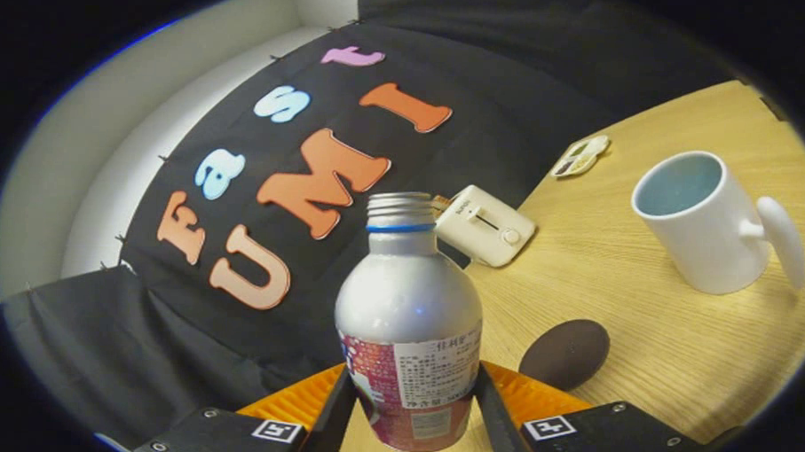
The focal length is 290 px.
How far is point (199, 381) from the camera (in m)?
0.92
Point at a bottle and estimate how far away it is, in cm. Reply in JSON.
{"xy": [407, 305], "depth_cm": 10.3}
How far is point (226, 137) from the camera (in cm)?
85.9
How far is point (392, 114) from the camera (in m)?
0.82
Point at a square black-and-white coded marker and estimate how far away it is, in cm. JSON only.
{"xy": [549, 427], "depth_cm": 6.9}
